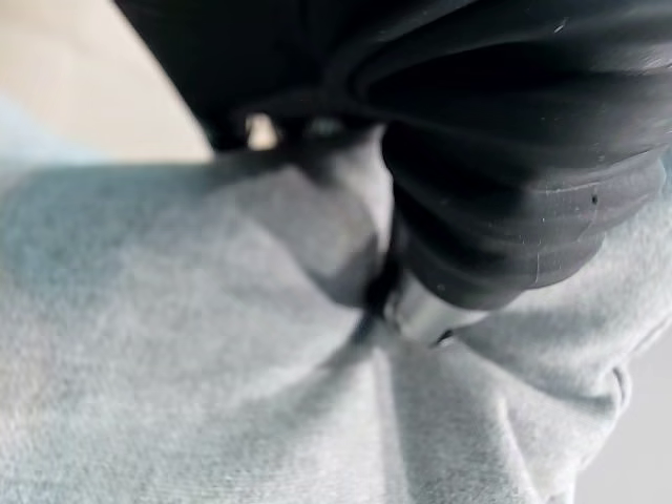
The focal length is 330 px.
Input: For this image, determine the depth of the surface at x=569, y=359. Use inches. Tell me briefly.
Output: 4 inches, roughly.
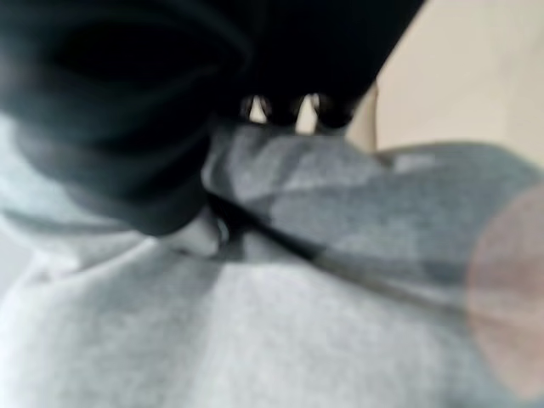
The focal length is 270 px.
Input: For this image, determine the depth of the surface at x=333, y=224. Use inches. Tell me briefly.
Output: 4 inches, roughly.
